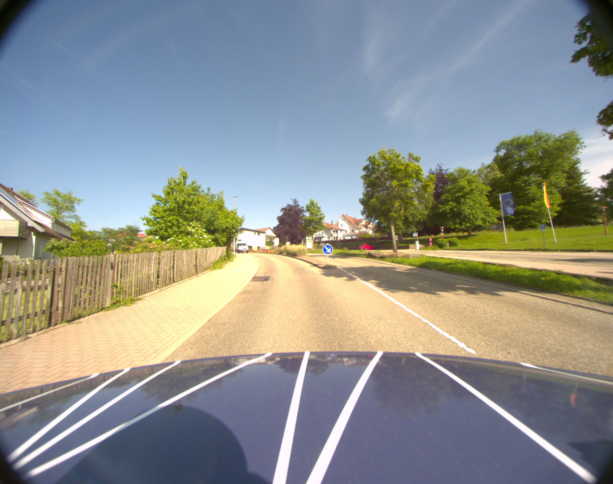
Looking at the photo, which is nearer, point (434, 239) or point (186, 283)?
point (186, 283)

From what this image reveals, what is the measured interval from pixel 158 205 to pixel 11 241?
1891cm

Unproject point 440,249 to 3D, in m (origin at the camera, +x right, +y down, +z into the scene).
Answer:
(22.07, 0.85, 35.87)

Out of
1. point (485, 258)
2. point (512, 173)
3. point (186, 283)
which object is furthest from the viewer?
point (512, 173)

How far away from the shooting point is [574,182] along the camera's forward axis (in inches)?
2279

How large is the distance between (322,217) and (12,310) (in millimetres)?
38724

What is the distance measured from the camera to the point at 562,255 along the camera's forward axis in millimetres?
17724

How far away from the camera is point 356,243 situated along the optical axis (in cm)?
6124

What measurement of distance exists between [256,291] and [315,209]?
3561cm

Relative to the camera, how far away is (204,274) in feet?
35.7

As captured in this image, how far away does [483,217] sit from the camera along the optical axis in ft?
129

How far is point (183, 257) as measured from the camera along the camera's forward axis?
8.63 m

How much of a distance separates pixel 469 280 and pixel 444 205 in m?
40.5

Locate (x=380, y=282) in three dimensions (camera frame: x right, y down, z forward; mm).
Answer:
(2933, 1535, 8626)

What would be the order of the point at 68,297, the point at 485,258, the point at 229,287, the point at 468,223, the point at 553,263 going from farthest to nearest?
the point at 468,223 > the point at 485,258 > the point at 553,263 > the point at 229,287 > the point at 68,297

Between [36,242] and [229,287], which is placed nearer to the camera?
[229,287]

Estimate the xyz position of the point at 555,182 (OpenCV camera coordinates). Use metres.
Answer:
(52.19, -13.07, 45.41)

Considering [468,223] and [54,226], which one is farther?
[468,223]

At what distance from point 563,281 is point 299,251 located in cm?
1764

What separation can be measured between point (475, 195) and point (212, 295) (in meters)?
47.6

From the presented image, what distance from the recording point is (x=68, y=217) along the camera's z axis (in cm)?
4598

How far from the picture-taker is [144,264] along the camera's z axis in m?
6.20

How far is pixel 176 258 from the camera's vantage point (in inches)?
316
